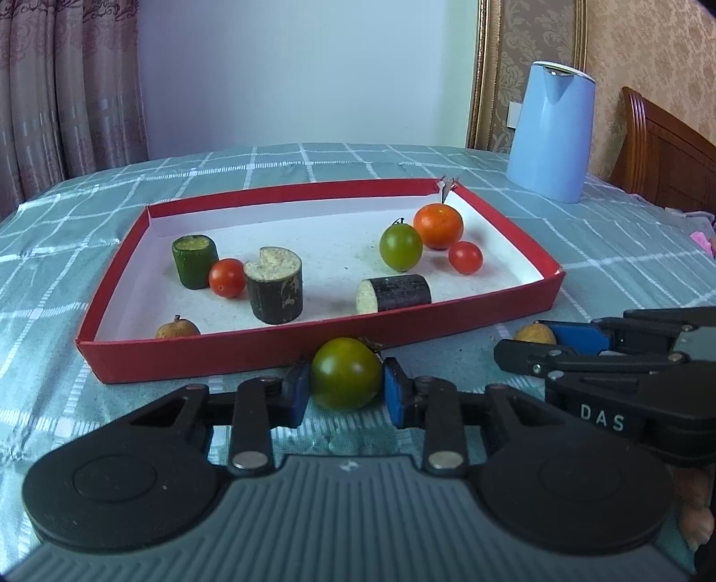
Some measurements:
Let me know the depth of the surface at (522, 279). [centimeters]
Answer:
About 25.1 cm.
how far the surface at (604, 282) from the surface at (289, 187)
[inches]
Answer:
roughly 12.9 in
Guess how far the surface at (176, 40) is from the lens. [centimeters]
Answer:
Roughly 85.3 cm.
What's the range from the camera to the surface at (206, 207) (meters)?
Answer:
Depth: 0.290 m.
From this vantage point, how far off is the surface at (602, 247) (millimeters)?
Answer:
The camera is 328 mm from the surface at (602, 247).
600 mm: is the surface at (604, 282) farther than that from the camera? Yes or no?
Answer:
no
